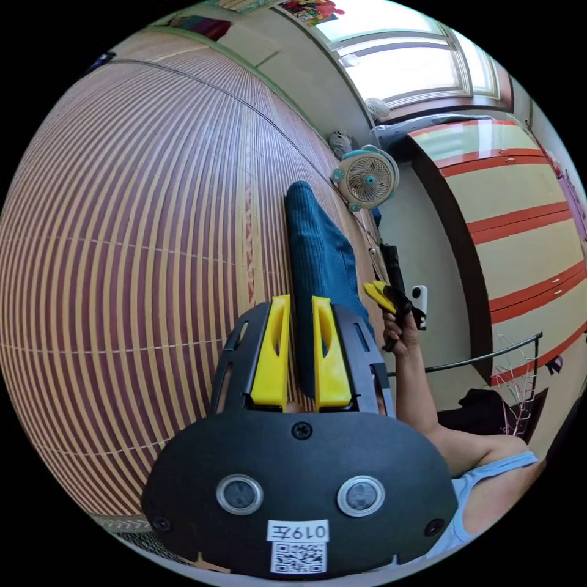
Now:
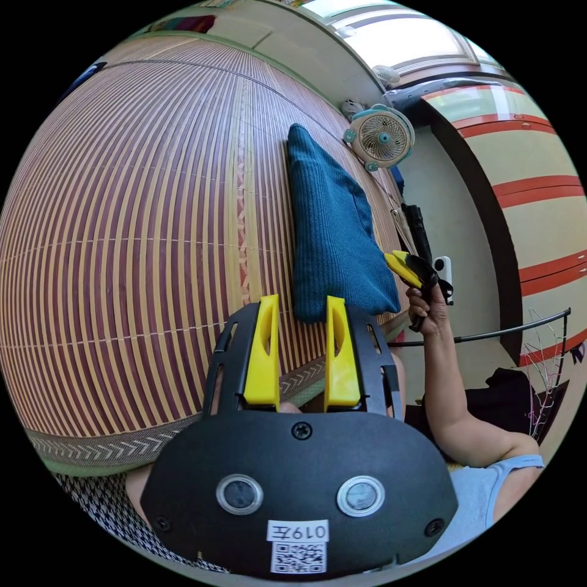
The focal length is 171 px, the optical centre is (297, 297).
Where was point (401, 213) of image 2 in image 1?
[378, 252]
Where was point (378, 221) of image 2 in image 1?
[359, 266]
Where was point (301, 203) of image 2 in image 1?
[304, 283]
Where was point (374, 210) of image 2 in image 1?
[356, 255]
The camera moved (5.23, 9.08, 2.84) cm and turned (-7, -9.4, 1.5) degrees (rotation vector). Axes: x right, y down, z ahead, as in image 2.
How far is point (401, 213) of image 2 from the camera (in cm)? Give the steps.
Same point in image 1: (378, 252)
Lens distortion: too large to triangulate
Depth ≈ 88.6 cm
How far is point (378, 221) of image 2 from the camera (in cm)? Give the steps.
Same point in image 1: (359, 266)
Lens distortion: too large to triangulate
Depth ≈ 65.8 cm
